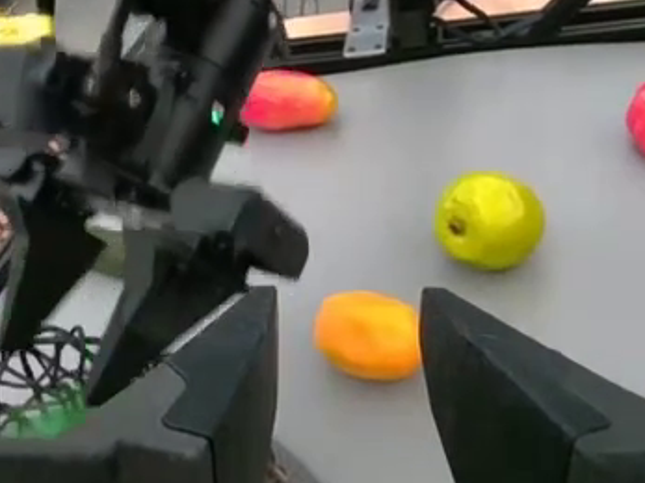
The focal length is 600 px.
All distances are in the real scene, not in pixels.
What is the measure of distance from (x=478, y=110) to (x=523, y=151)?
0.079 metres

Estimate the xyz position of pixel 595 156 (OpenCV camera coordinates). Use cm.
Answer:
(23.6, -7.3, 52.6)

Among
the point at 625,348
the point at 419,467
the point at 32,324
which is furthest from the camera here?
the point at 625,348

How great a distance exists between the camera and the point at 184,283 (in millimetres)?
244

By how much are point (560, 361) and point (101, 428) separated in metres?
0.054

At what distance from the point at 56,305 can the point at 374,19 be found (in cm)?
59.4

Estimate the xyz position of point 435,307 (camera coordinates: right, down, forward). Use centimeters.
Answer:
(1.9, 1.1, 10.2)

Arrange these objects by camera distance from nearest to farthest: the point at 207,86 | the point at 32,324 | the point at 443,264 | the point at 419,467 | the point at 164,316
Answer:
1. the point at 164,316
2. the point at 207,86
3. the point at 32,324
4. the point at 419,467
5. the point at 443,264

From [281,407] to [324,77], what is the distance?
442 mm

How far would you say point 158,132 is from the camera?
10.01 inches

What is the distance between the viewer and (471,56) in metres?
0.686

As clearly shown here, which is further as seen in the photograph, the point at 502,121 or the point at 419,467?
the point at 502,121

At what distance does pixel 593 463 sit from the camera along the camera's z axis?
58mm

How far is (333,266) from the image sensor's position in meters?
0.484

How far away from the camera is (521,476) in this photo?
0.073 m

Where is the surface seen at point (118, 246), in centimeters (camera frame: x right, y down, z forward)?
(-17.4, 0.4, 50.7)

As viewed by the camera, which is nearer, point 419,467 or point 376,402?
point 419,467

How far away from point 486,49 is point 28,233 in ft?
1.853

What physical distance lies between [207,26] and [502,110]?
408 millimetres

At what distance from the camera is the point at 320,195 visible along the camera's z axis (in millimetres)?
552

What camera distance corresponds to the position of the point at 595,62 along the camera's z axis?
2.076ft

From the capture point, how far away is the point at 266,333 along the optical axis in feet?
0.281

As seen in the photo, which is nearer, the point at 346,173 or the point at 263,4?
the point at 263,4
